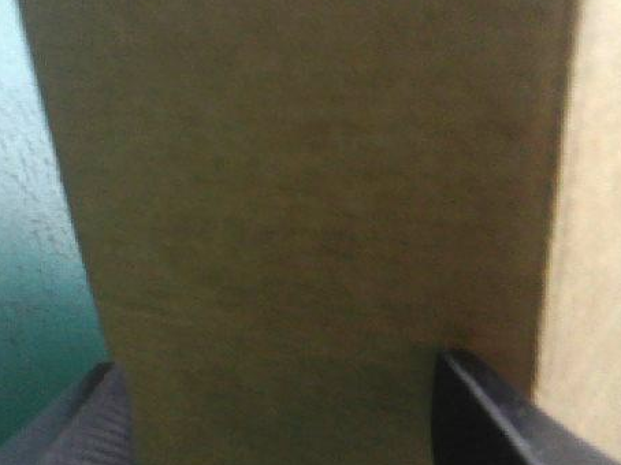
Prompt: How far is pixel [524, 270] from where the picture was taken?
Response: Around 4.4in

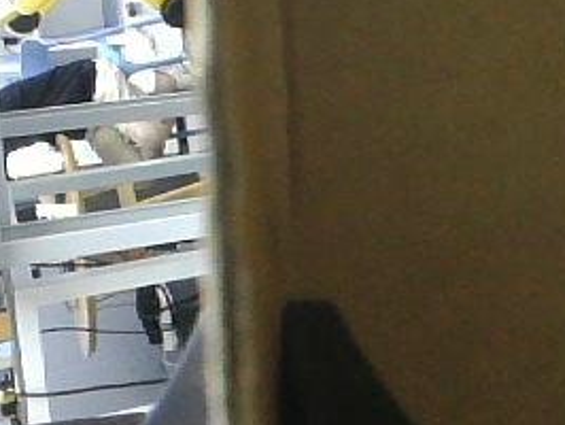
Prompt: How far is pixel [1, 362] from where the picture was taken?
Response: Around 75.5in

